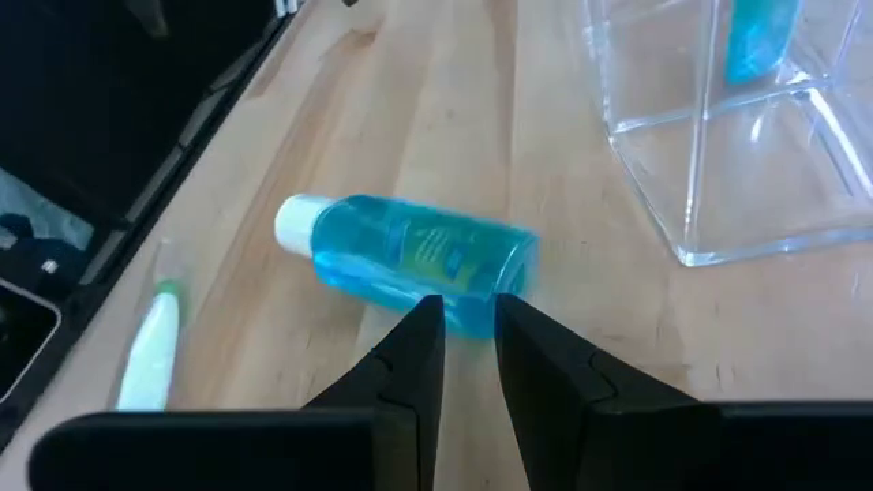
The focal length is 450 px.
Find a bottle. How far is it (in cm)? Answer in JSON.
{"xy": [398, 251], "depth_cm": 12.1}
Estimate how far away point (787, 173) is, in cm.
11.8
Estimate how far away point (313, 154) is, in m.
0.210
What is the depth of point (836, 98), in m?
0.130
